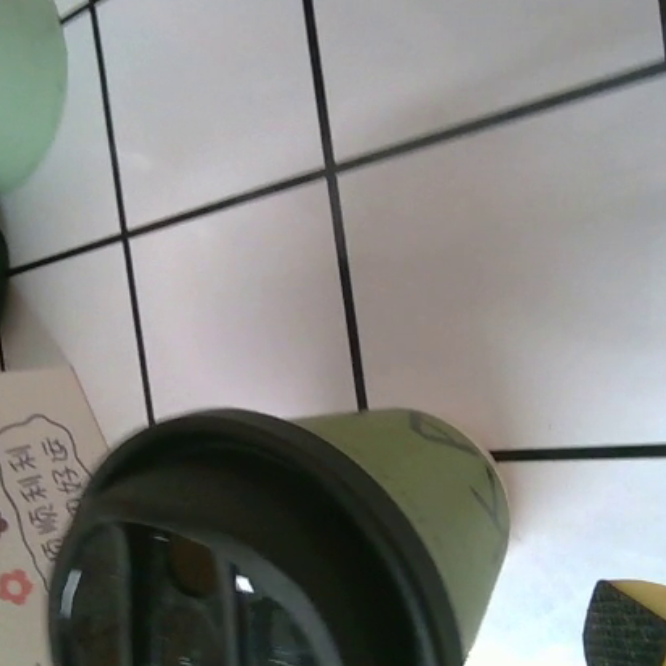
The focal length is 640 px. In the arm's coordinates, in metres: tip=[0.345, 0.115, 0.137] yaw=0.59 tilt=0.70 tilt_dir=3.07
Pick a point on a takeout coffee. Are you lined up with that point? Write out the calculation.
Takeout coffee: at (392, 506)
Where the gripper would land if it went straight down: (296, 604)
Offset right in the image ~ 0.008 m
Offset up in the image ~ 0.012 m
Image right, in the arm's axes = (cos(yaw), sin(yaw)) = (cos(0.59), sin(0.59)) = (0.831, 0.556)
Image up, in the arm's axes = (-sin(yaw), cos(yaw)) = (-0.556, 0.831)
Move = offset right * image right + offset up * image up = 0.008 * (0.831, 0.556) + 0.012 * (-0.556, 0.831) = (0.000, 0.014) m
Goal = tip + move = (0.345, 0.115) + (0.000, 0.014) = (0.345, 0.129) m
Length of the move = sqrt(0.000**2 + 0.014**2) = 0.014 m
Lined up (within 0.02 m)? 0.014 < 0.02, so yes
